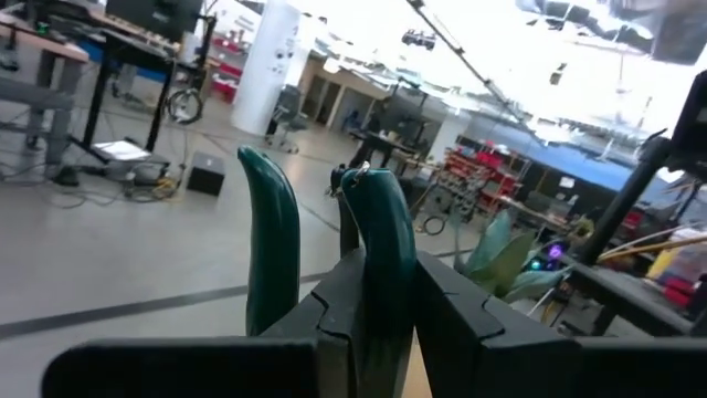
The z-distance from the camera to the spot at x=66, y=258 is 1.64 m.
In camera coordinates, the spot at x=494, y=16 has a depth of 4.74 m.
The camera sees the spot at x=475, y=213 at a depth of 5.16 m.
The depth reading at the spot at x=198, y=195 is 2.86 m.
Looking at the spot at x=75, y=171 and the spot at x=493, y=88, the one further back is the spot at x=493, y=88.
